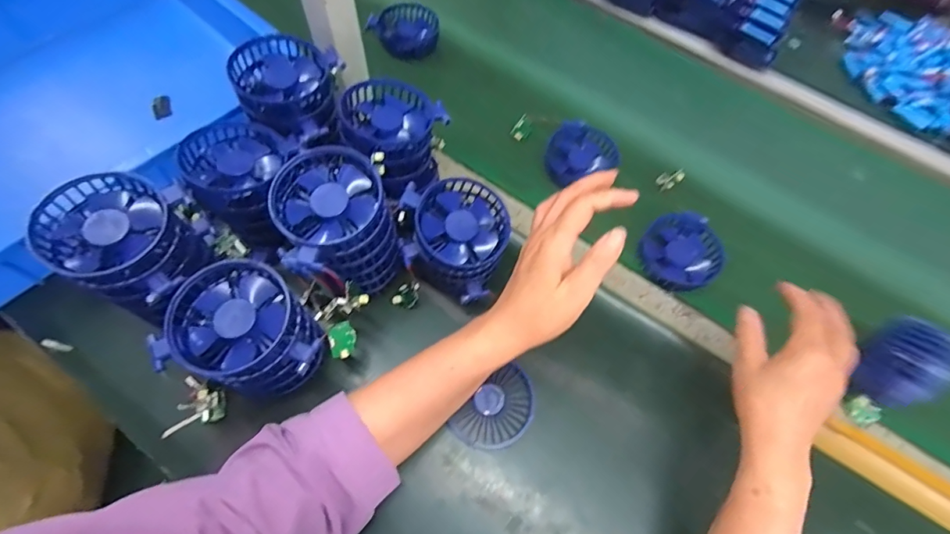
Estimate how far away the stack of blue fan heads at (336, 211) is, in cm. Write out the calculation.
Edges: (274, 177), (403, 265)
Actual span ≈ 15.0 cm
Span in the image = √((403 - 274)² + (265 - 177)²) = 156 px
Focal length ≈ 450 px
Distance from the camera = focal length × actual span / span in the image = 450 × 15.0 / 156 = 43.3 cm
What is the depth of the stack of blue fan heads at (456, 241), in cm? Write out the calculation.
Edges: (463, 177), (463, 305)
Actual span ≈ 13.2 cm
Span in the image = 305 - 177 = 128 px
Distance from the camera = focal length × actual span / span in the image = 450 × 13.2 / 128 = 46.4 cm
